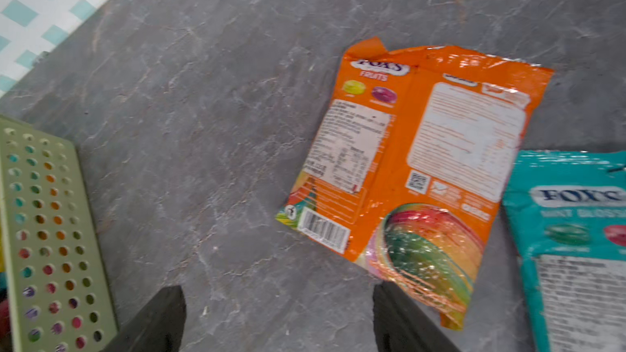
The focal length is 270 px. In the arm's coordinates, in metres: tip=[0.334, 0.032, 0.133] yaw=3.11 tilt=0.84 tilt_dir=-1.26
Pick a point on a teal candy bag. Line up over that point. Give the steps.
Teal candy bag: pixel (589, 205)
Going straight down, the gripper lands at: (336, 274)
Offset right in the picture ≈ 0.149 m
Offset up in the picture ≈ 0.041 m
Picture right, in the arm's axes = (cos(yaw), sin(yaw)) = (cos(3.11), sin(3.11)) = (-1.000, 0.032)
Picture up, in the arm's axes = (-sin(yaw), cos(yaw)) = (-0.032, -1.000)
Move = offset right × picture right + offset up × picture up = 0.149 × (-1.000, 0.032) + 0.041 × (-0.032, -1.000) = (-0.150, -0.036) m
Target = tip + move = (0.334, 0.032) + (-0.150, -0.036) = (0.184, -0.004) m
Distance to move = √((-0.150)² + (-0.036)²) = 0.154 m
Lined up to begin with (within 0.02 m)? 0.154 ≥ 0.02, so no
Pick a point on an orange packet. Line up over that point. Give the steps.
Orange packet: pixel (395, 193)
Going straight down, the gripper lands at: (336, 274)
Offset right in the picture ≈ 0.047 m
Offset up in the picture ≈ 0.052 m
Picture right, in the arm's axes = (cos(yaw), sin(yaw)) = (cos(3.11), sin(3.11)) = (-1.000, 0.032)
Picture up, in the arm's axes = (-sin(yaw), cos(yaw)) = (-0.032, -1.000)
Move = offset right × picture right + offset up × picture up = 0.047 × (-1.000, 0.032) + 0.052 × (-0.032, -1.000) = (-0.049, -0.050) m
Target = tip + move = (0.334, 0.032) + (-0.049, -0.050) = (0.285, -0.018) m
Distance to move = √((-0.049)² + (-0.050)²) = 0.070 m
Lined up to begin with (within 0.02 m)? 0.070 ≥ 0.02, so no
